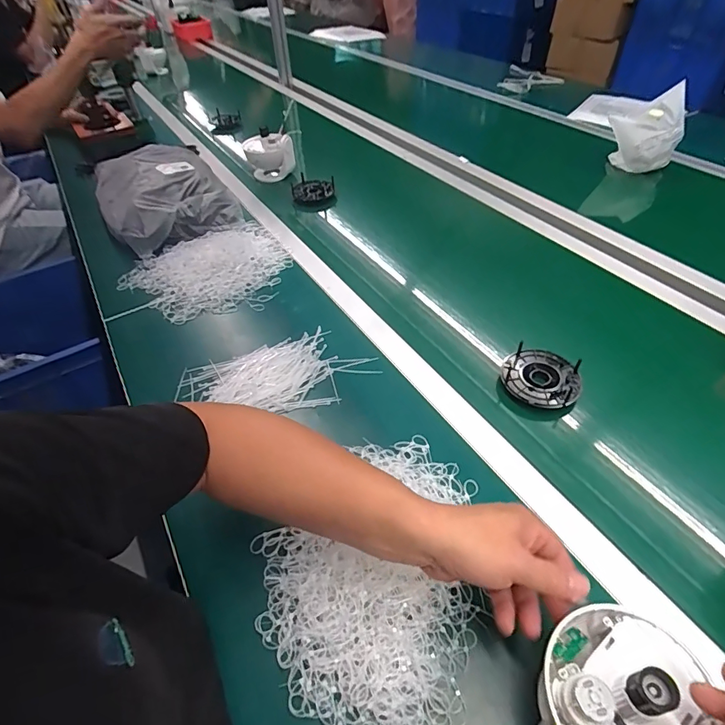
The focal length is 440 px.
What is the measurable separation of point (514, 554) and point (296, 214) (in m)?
0.937

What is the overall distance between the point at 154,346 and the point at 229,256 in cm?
24.3

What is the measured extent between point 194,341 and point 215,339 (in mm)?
34

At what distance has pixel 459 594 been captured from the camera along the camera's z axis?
42.0 centimetres

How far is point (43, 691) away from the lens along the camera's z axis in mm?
200

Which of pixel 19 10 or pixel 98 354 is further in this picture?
pixel 19 10

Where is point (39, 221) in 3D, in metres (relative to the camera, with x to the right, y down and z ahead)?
(-0.928, -0.405, 1.263)

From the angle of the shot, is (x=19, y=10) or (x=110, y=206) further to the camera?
(x=19, y=10)

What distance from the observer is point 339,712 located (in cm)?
36.5

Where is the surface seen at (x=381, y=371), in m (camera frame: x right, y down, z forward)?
(0.028, 0.013, 0.642)

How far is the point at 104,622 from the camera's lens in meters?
0.253

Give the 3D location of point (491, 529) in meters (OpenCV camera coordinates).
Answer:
(0.098, 0.127, 0.335)

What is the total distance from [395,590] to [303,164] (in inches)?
42.67

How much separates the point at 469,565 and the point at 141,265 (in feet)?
2.583

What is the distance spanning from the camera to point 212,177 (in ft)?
3.329

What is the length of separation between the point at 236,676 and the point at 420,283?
3.069 feet

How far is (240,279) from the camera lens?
0.798m

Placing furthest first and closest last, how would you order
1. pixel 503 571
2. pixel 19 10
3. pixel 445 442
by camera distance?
pixel 19 10 > pixel 445 442 > pixel 503 571

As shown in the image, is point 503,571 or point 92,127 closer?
point 503,571

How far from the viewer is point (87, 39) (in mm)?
1054

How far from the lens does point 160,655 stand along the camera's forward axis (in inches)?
11.59

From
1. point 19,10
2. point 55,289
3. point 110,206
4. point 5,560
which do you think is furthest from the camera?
point 19,10

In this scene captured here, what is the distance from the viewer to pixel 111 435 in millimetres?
302
